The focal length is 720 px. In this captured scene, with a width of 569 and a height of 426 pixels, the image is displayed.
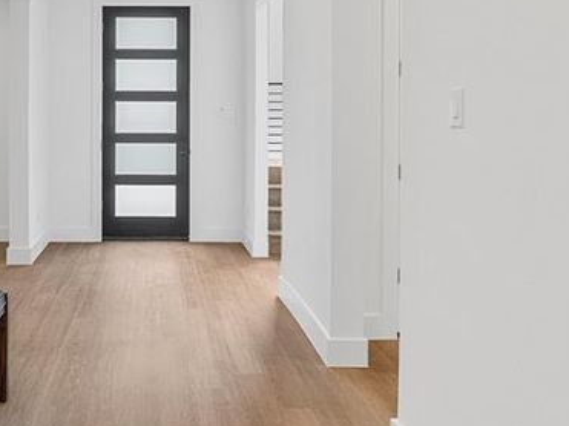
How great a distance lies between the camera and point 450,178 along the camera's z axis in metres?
2.29

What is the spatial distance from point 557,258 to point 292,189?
10.4 ft

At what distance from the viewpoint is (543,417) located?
182 centimetres

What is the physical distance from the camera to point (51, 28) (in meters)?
6.54

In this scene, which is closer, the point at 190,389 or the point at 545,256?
the point at 545,256

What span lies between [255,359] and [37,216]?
10.2 ft

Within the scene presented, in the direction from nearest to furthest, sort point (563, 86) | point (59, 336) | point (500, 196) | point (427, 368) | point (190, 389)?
point (563, 86) → point (500, 196) → point (427, 368) → point (190, 389) → point (59, 336)

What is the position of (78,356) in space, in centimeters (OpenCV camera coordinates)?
(-106, 73, 368)

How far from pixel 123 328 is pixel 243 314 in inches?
32.2

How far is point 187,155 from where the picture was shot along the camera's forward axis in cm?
703

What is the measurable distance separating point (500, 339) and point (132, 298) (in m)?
3.31

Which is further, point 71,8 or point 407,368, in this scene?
point 71,8

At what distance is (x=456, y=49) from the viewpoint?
7.22 ft

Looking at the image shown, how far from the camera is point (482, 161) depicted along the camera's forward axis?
6.80ft

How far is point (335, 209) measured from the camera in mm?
3687

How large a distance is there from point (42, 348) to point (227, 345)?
3.27ft

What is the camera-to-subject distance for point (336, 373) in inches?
146

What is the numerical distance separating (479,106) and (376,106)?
6.24ft

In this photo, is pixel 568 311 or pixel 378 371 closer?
pixel 568 311

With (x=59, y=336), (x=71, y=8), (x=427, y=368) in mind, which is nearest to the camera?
(x=427, y=368)

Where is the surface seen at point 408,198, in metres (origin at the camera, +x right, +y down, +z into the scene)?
(0.41, -0.06, 2.64)

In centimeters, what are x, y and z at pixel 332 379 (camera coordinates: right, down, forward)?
(20, 77, 363)

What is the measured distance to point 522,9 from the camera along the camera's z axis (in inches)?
71.4
